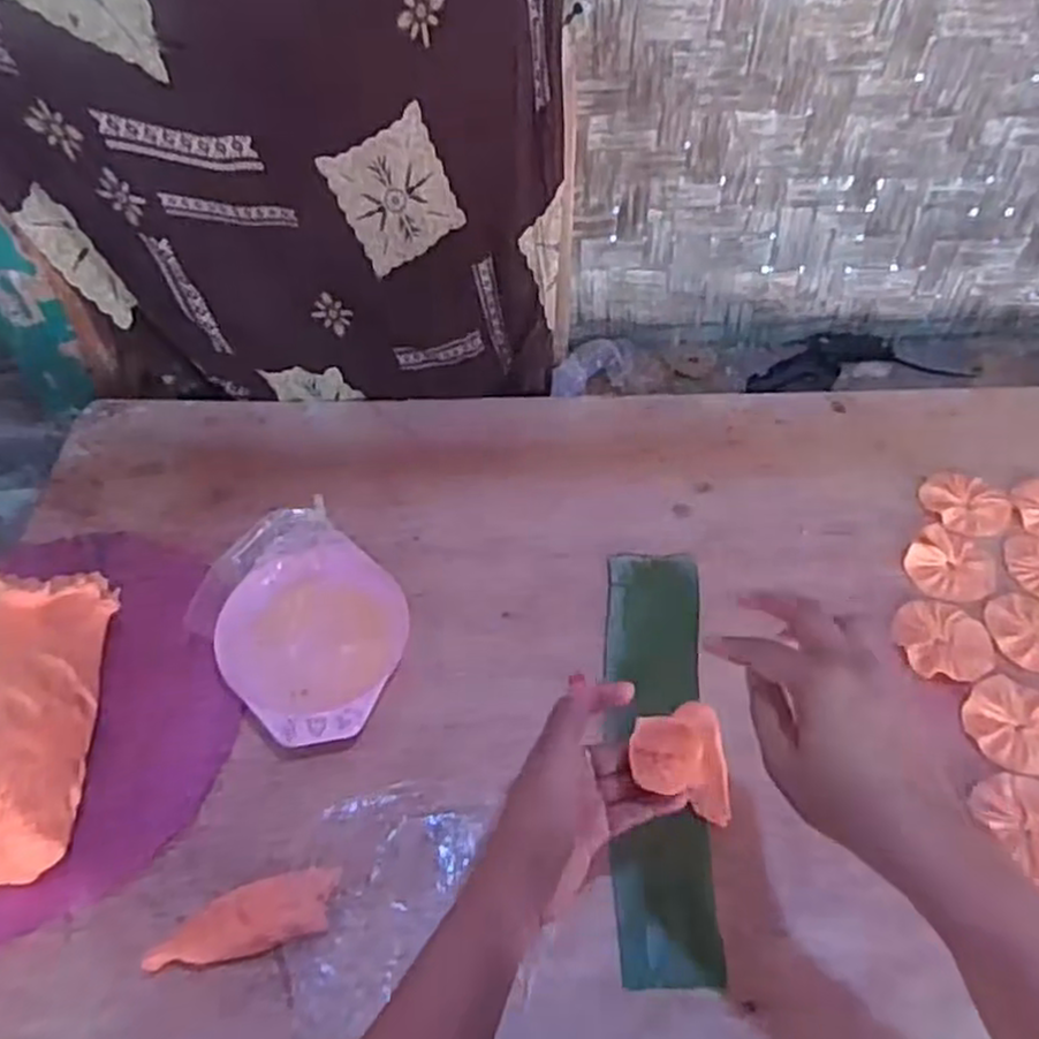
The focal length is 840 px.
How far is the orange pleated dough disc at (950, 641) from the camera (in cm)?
67.7
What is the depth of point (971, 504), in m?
0.76
